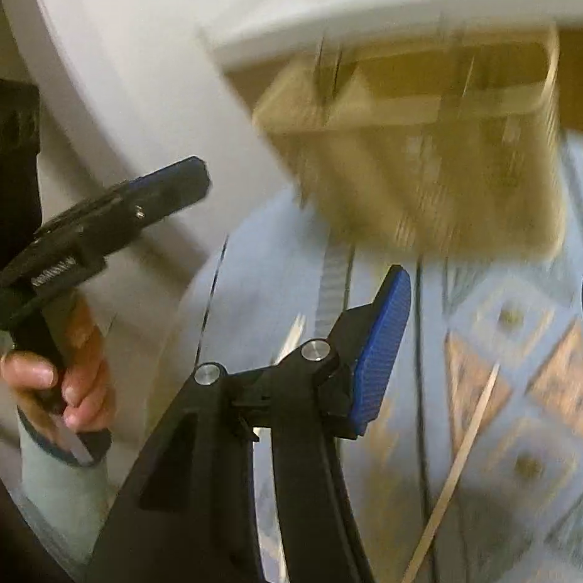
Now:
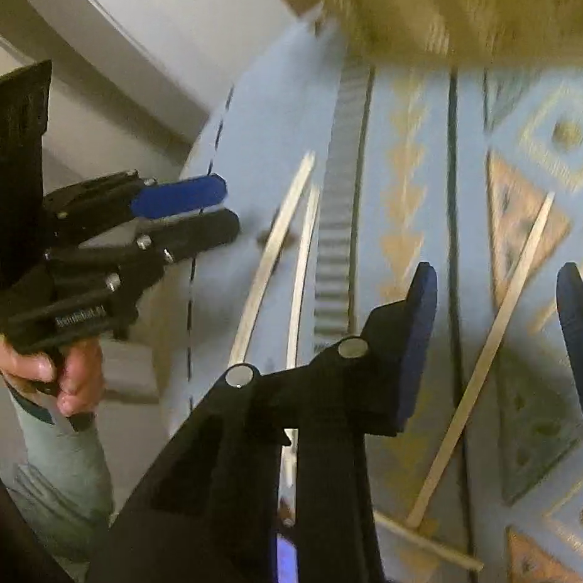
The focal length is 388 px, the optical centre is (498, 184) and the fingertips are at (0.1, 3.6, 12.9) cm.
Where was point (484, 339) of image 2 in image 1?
[445, 478]
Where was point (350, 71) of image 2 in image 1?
[333, 248]
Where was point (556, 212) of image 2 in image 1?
[501, 380]
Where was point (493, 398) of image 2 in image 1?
[454, 520]
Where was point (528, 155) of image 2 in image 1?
[479, 335]
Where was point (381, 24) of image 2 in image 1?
[358, 215]
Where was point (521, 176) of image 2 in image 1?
[473, 352]
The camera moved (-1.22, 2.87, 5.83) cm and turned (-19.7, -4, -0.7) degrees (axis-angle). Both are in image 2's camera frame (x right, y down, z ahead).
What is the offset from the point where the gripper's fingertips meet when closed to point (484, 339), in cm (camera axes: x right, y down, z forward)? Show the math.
Match in image 1: (445, 478)
Lens distortion: too large to triangulate
Depth by eye ~ 18.1 cm
Right of the camera ~ -0.7 cm
Down from the camera ~ 7.6 cm
From the fingertips = (right, down, depth) - fingertips = (-0.7, 7.6, 18.1) - (0.1, 3.6, 12.9) = (-0.8, 4.0, 5.2) cm
Between the fingers? no
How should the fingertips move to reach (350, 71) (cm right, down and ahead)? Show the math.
Match in image 1: (333, 248)
Lens distortion: too large to triangulate
Depth by eye ~ 27.1 cm
Right of the camera ~ -11.3 cm
Down from the camera ~ -8.6 cm
From the fingertips = (right, down, depth) - fingertips = (-11.3, -8.6, 27.1) - (0.1, 3.6, 12.9) = (-11.4, -12.2, 14.2) cm
Between the fingers? no
